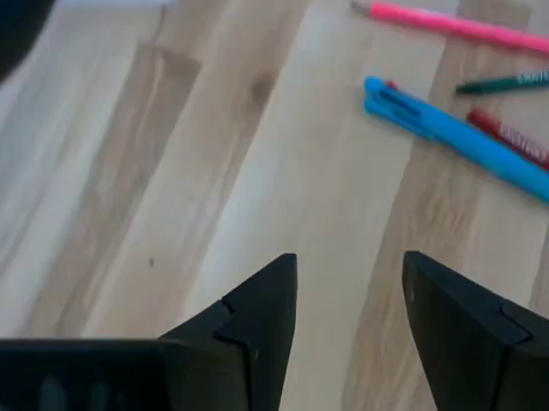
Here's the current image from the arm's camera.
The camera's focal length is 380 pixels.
Quick one: left or right to back the gripper off from the red crayon near 532,149? left
in the picture, is the green pencil near 526,76 down or up relative to the red crayon near 532,149? up
The gripper won't move. Which way, right or left in this image, does the green pencil near 526,76 have to travel to get in line with it? left
Is 90 millimetres of forward travel enough to carry the fingertips beyond the point where they line up with the red crayon near 532,149? Reply YES or NO. NO
